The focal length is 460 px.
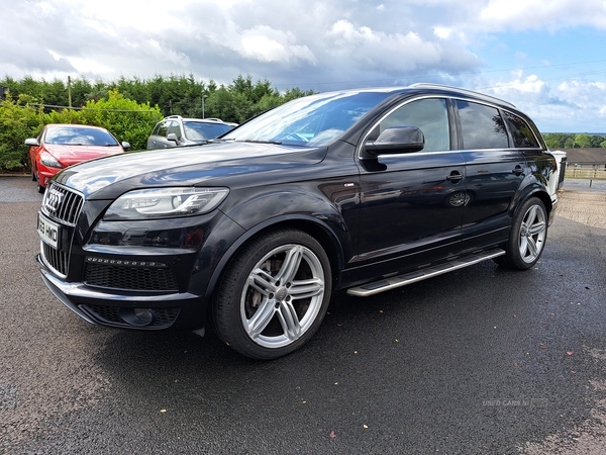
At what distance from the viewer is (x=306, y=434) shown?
2.14 m

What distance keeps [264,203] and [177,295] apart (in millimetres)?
692

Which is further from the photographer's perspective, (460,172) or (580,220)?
(580,220)

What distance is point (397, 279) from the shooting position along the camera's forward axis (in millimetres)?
3463

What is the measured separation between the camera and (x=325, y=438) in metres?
2.12

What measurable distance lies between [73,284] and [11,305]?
4.75 ft

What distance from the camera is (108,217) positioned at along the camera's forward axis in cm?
242

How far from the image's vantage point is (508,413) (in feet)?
7.72

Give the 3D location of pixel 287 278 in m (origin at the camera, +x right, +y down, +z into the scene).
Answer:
(-0.10, 0.32, 2.83)

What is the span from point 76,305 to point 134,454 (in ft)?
3.00

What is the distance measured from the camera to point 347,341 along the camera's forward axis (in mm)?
3139

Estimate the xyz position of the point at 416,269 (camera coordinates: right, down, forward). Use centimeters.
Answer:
(90, 33, 363)

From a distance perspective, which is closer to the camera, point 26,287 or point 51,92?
point 26,287

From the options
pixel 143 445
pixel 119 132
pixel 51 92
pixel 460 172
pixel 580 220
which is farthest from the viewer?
pixel 51 92

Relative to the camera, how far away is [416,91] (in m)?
3.70

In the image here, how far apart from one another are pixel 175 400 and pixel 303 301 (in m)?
1.02

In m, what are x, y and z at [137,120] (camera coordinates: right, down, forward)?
(-6.41, -4.13, 17.75)

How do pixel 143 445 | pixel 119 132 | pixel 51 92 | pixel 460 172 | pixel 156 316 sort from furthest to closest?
1. pixel 51 92
2. pixel 119 132
3. pixel 460 172
4. pixel 156 316
5. pixel 143 445

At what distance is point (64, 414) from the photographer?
2236 millimetres

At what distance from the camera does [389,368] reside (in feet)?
9.12

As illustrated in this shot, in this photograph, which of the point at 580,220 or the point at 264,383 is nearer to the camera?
the point at 264,383

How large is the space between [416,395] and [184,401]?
1.24m

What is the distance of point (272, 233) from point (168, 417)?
1111mm
